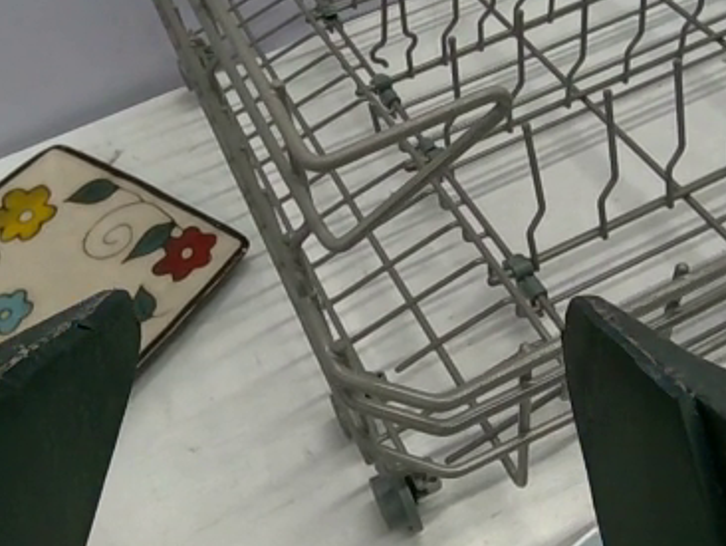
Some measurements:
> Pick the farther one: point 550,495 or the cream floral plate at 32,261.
cream floral plate at 32,261
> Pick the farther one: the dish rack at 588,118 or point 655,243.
dish rack at 588,118
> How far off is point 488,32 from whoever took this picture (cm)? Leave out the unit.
59.4
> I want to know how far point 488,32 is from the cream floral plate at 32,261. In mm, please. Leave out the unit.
373
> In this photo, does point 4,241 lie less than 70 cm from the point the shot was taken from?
yes
